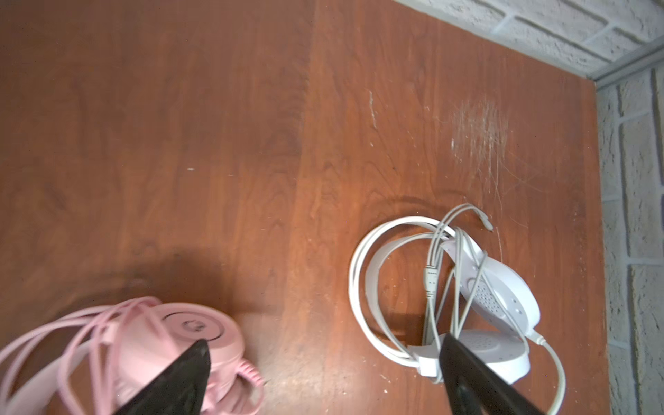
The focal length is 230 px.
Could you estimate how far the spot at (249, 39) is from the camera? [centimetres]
30.7
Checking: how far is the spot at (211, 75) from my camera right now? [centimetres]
29.0
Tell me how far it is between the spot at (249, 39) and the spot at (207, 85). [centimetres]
8.3
